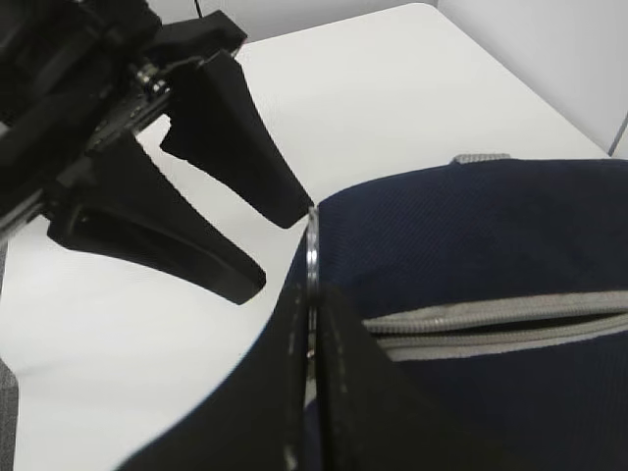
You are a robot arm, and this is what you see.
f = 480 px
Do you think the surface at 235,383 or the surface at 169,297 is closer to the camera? The surface at 235,383, by the look of it.
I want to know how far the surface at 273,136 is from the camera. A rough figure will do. Somewhere near 0.60 m.
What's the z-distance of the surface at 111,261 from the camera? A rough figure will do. Looks like 0.47 m.
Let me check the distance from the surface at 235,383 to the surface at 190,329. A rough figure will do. I get 0.36 m.
